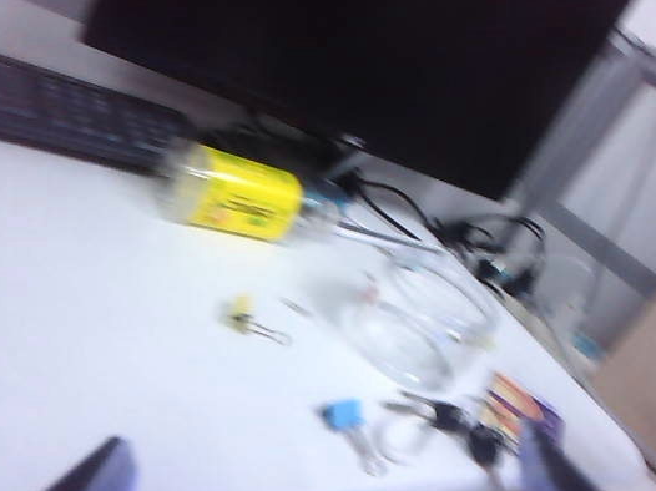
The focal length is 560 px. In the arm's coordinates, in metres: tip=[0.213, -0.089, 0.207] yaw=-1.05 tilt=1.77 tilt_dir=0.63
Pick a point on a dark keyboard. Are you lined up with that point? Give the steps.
Dark keyboard: pixel (55, 111)
Where the gripper would land if lowered straight down: below the picture
Error right in the picture ~ -0.223 m
Error up in the picture ~ 0.370 m
Picture right, in the arm's axes = (cos(yaw), sin(yaw)) = (cos(-1.05), sin(-1.05)) = (0.498, -0.867)
Picture up, in the arm's axes = (-sin(yaw), cos(yaw)) = (0.867, 0.498)
Move = error right * picture right + error up * picture up = -0.223 * (0.498, -0.867) + 0.370 * (0.867, 0.498) = (0.210, 0.378) m
Goal = tip + move = (0.213, -0.089) + (0.210, 0.378) = (0.423, 0.289) m
Length of the move = sqrt(0.210**2 + 0.378**2) = 0.432 m
Lined up (within 0.02 m)? 0.432 >= 0.02, so no
